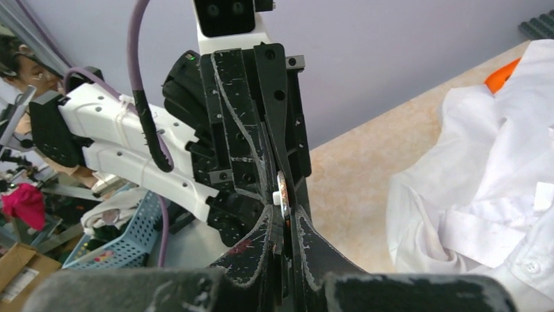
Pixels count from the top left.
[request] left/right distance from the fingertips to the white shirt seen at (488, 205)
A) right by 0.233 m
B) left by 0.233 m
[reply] A
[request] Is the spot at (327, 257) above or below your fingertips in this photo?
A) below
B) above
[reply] A
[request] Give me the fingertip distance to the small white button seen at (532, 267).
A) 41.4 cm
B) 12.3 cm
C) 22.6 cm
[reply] C
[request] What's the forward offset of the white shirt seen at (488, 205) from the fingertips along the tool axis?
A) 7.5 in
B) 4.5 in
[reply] B
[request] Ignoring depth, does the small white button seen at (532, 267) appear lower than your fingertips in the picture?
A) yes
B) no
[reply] A
